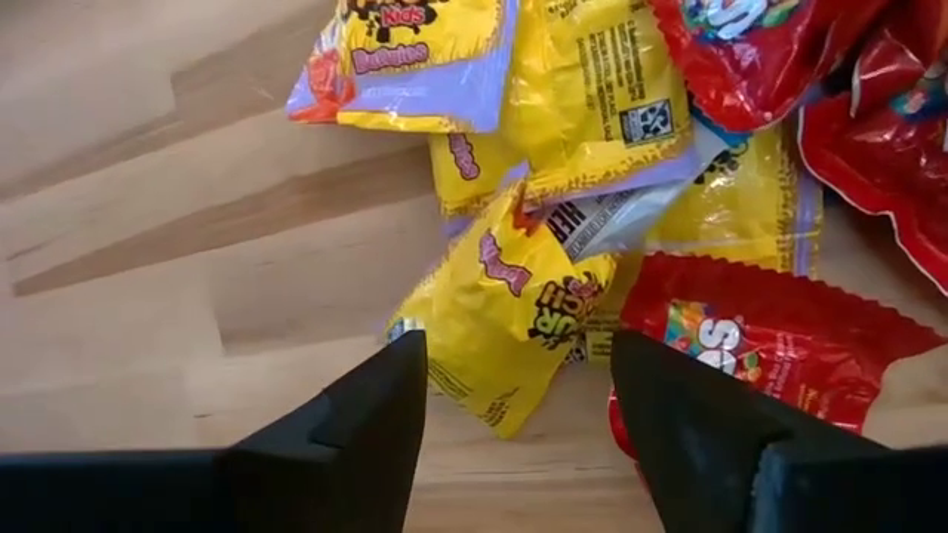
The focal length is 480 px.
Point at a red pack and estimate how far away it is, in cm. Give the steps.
Location: (794, 335)
Edges: (641, 266), (881, 375)
Apparent size = sqrt((881 - 641)**2 + (375 - 266)**2) = 264 px
Physical size ~ 6.8 cm
Depth = focal length * physical size / apparent size = 480 * 6.8 / 264 = 12.4 cm
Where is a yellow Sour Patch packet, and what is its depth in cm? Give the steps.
Location: (501, 305)
Edges: (441, 390), (559, 245)
Apparent size = sqrt((559 - 441)**2 + (390 - 245)**2) = 187 px
Physical size ~ 5.1 cm
Depth = focal length * physical size / apparent size = 480 * 5.1 / 187 = 13.1 cm
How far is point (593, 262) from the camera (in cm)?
12.8
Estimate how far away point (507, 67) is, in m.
0.136
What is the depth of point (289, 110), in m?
0.159
